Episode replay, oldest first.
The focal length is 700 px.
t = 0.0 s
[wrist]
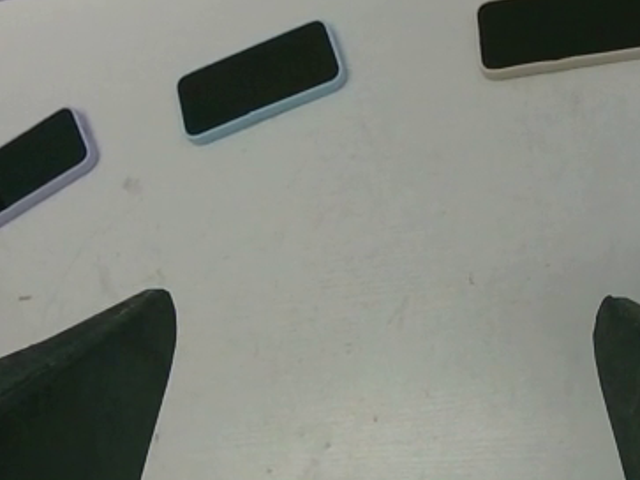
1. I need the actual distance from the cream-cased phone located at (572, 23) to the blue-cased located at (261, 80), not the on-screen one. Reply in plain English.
Straight-line distance, the cream-cased phone located at (572, 23) to the blue-cased located at (261, 80): 265 millimeters.
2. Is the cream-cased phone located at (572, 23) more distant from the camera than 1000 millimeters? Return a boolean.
false
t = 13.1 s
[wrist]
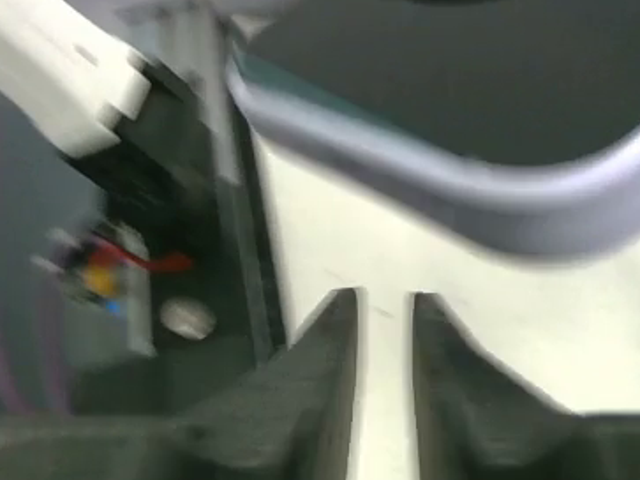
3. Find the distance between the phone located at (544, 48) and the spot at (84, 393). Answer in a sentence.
The estimated distance from the spot at (84, 393) to the phone located at (544, 48) is 490 millimeters.
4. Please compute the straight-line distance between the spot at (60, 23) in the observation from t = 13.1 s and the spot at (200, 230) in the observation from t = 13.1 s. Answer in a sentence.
Between the spot at (60, 23) in the observation from t = 13.1 s and the spot at (200, 230) in the observation from t = 13.1 s, the distance is 181 millimeters.
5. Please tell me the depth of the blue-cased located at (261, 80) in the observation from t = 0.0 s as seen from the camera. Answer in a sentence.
The distance between the lens and the blue-cased located at (261, 80) in the observation from t = 0.0 s is 610 millimeters.
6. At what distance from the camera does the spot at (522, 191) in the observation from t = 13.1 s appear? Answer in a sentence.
The z-distance from the camera to the spot at (522, 191) in the observation from t = 13.1 s is 65 millimeters.
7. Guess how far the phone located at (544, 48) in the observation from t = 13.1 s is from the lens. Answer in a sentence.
Along the camera's viewing axis, the phone located at (544, 48) in the observation from t = 13.1 s is 82 millimeters out.
